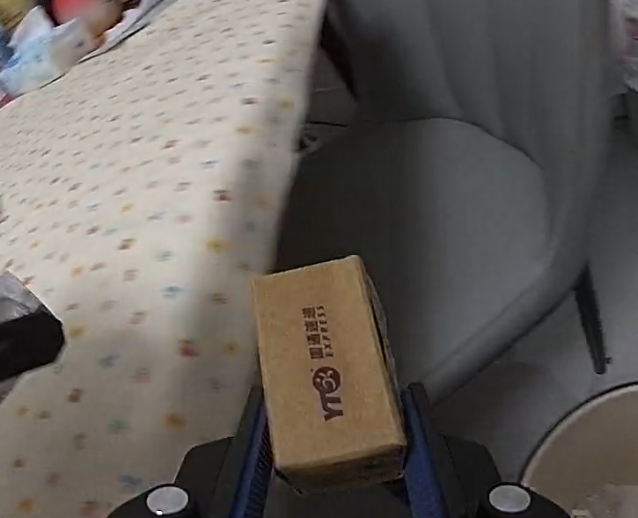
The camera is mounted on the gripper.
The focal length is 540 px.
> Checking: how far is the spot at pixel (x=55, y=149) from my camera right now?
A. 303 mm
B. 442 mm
B
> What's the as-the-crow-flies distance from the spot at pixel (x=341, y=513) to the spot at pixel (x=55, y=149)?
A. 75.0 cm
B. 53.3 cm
A
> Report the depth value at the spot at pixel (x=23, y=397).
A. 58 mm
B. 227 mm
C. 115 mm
B
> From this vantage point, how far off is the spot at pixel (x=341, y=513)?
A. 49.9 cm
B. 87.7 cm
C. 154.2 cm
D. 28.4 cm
B
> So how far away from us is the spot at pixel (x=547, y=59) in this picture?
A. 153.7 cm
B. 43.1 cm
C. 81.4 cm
B
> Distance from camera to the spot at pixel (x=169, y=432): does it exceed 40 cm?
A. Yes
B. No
B
